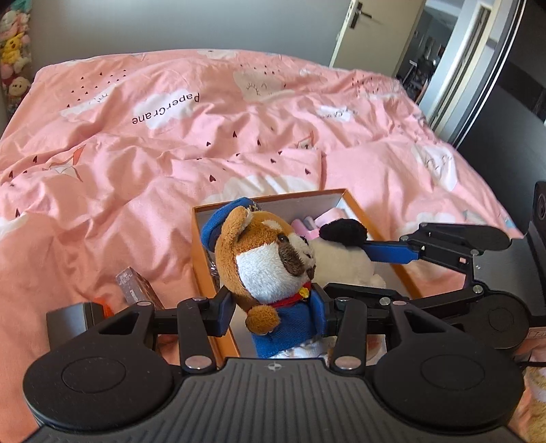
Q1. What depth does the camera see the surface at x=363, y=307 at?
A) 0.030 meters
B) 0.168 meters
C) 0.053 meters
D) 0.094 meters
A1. D

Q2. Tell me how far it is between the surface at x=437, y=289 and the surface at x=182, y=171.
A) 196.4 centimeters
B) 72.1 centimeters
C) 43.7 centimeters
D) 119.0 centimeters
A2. C

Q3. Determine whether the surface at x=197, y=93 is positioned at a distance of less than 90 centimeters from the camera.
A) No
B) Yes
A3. B

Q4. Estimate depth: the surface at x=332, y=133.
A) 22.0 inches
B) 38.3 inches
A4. A

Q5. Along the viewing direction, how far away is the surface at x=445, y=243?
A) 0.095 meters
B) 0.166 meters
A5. B

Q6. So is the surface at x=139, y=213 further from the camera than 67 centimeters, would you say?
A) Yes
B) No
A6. B

